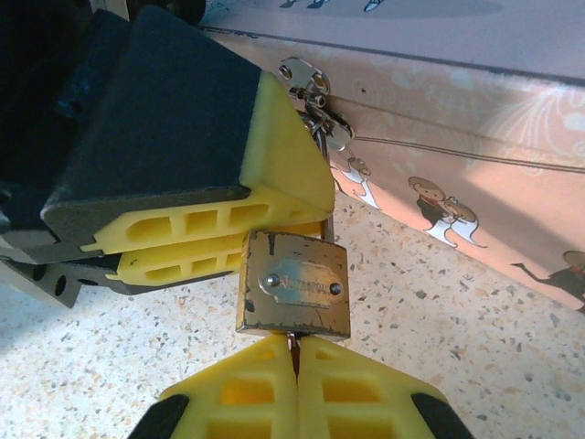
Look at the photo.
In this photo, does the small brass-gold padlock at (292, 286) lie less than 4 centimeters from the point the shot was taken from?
Nope
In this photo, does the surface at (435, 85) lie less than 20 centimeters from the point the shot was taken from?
Yep
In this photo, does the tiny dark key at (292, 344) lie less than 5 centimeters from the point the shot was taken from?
Nope
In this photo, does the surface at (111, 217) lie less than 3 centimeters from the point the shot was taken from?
Nope
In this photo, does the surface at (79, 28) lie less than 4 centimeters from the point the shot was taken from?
Nope
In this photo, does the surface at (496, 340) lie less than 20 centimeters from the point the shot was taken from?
Yep
